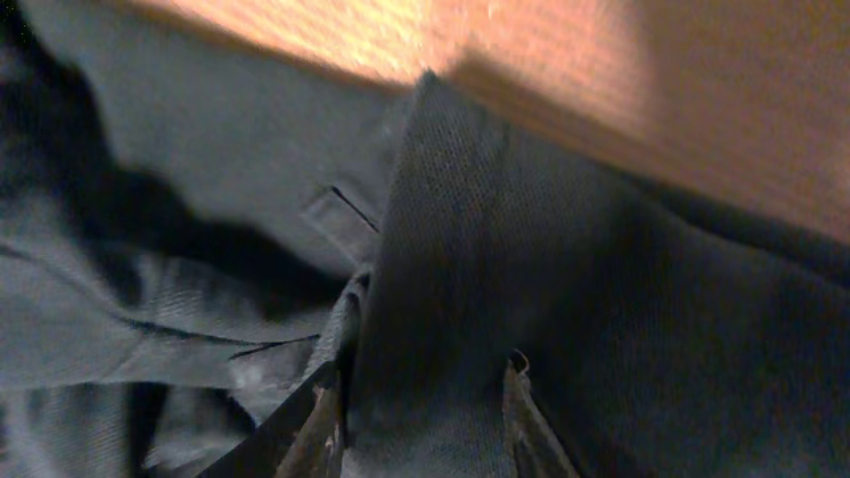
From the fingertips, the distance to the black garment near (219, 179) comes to 7.3cm.
